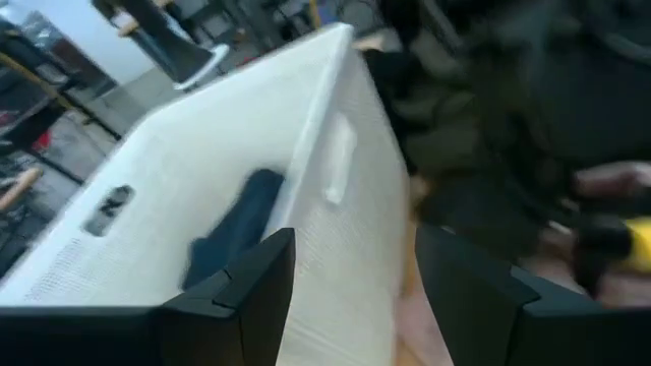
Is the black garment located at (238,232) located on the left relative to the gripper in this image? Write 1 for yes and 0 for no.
1
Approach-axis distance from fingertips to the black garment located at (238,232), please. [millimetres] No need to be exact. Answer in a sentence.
Looking down the gripper's axis, the fingertips are behind the black garment located at (238,232) by 285 mm.
